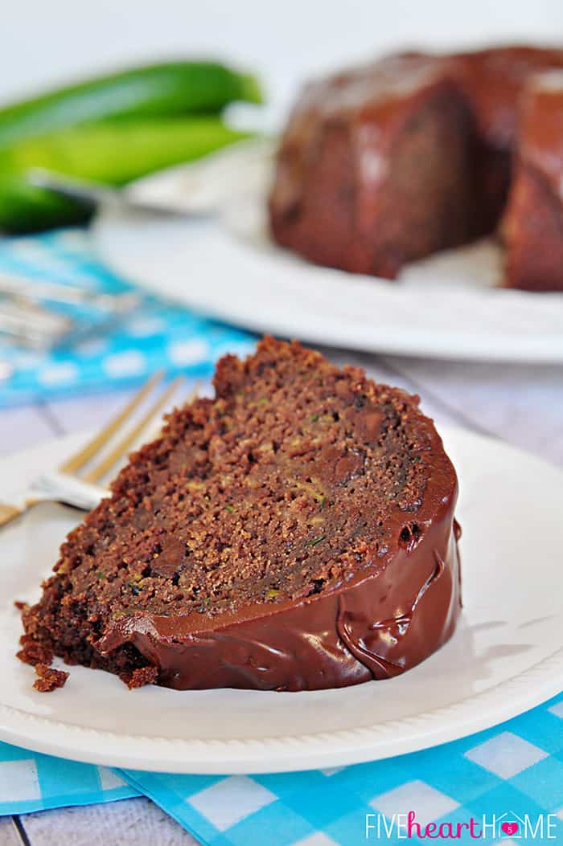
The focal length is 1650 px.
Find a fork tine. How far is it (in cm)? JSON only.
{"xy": [131, 435], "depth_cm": 40.6}
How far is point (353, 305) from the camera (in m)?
0.507
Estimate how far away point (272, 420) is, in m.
0.363
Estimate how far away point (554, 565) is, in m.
0.339
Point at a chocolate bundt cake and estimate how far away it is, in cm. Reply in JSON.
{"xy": [264, 538], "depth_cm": 32.8}
